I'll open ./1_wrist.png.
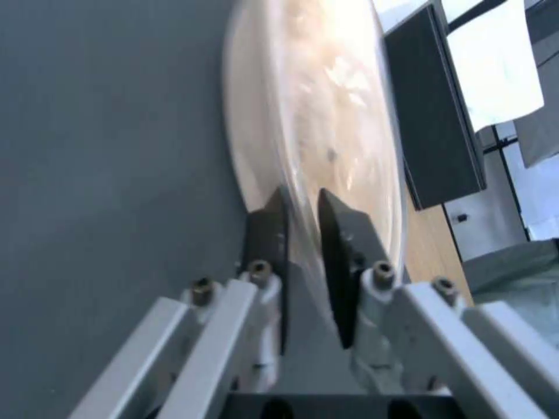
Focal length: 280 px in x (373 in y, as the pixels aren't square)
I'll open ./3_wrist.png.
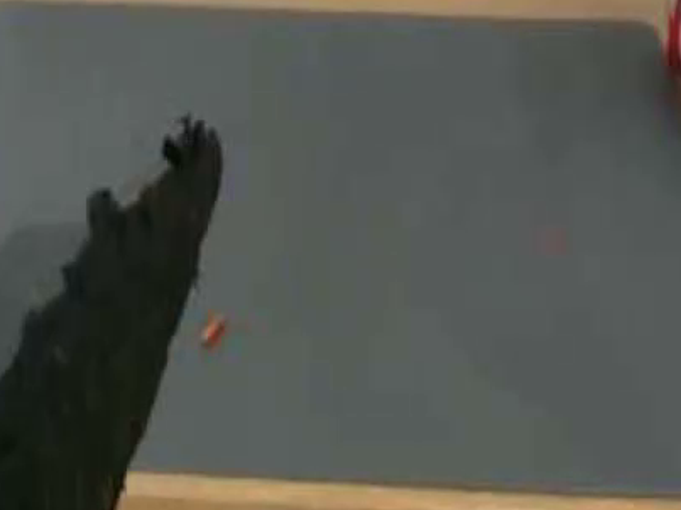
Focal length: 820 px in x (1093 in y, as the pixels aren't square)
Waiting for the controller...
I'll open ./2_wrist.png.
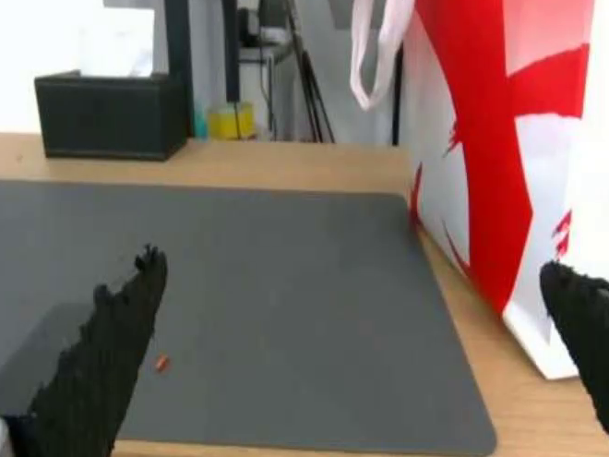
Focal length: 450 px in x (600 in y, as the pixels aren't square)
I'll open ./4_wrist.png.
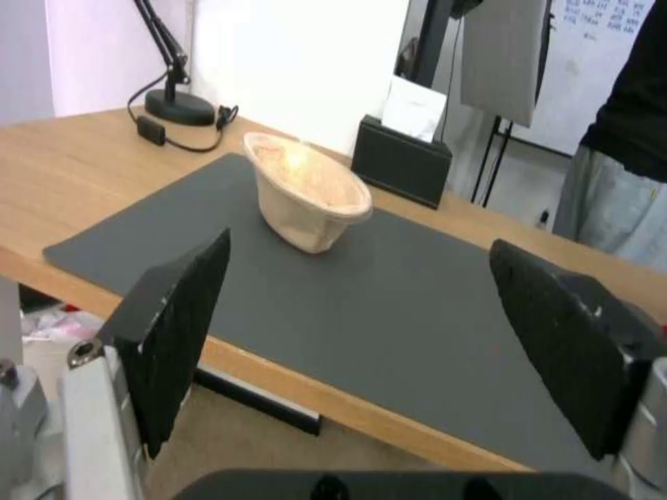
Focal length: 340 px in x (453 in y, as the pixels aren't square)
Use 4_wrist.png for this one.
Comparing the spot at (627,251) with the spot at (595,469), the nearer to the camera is the spot at (595,469).
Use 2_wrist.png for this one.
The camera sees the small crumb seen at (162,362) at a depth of 0.301 m.
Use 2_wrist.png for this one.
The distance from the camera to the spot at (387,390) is 0.283 m.
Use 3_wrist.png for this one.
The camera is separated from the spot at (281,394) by 0.294 m.
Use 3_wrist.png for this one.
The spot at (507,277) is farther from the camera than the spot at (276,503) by 0.071 m.
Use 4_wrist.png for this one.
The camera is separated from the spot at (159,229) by 0.376 m.
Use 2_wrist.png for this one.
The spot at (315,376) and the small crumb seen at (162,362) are 0.104 m apart.
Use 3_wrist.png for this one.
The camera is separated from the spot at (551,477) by 0.251 m.
